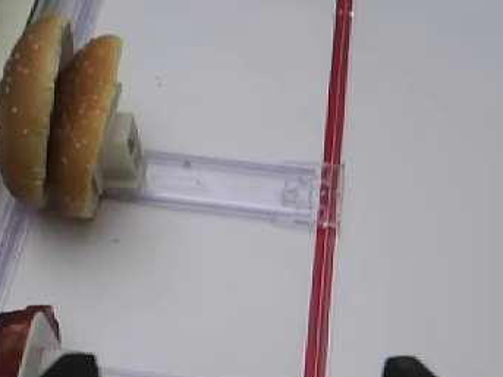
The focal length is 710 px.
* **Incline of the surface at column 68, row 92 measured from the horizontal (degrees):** 42
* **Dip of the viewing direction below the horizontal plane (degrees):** 57
